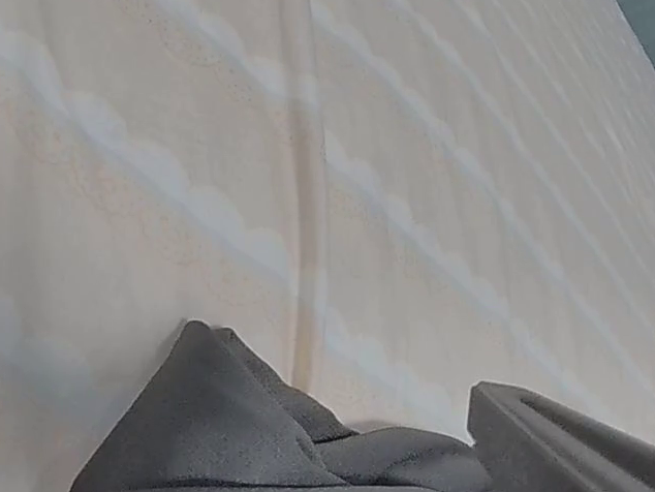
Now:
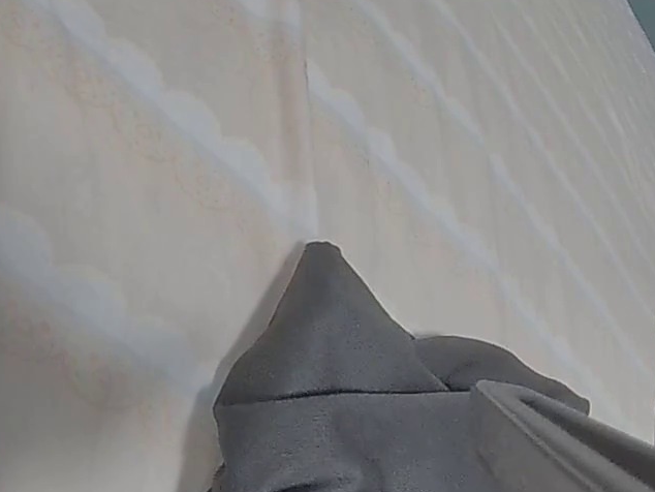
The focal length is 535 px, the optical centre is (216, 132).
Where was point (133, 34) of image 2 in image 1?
[155, 132]
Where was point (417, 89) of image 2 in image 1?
[429, 144]
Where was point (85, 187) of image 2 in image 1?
[119, 304]
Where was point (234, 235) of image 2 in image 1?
[263, 329]
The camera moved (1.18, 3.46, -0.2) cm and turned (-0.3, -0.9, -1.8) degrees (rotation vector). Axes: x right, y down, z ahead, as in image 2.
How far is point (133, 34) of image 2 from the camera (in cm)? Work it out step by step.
Same point in image 1: (155, 132)
Lens distortion: small
Without the rotation = (155, 132) rotated by (0.3, 0.9, 1.8) degrees = (164, 127)
Parallax in y = 127 - 34 = 93 px
Pixels from centre = 127 - 132 = -5 px
Depth = (focal length * move down - pixels from centre * move ahead) / parallax = (535 * 3.46 - (-5) * (-0.2)) / 93 = (1851.1 - 1) / 93 = 1850.1 / 93 = 19.9 cm
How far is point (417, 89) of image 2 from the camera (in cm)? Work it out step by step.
Same point in image 1: (429, 144)
Lens distortion: too large to triangulate
Depth by eye ~ 30.1 cm
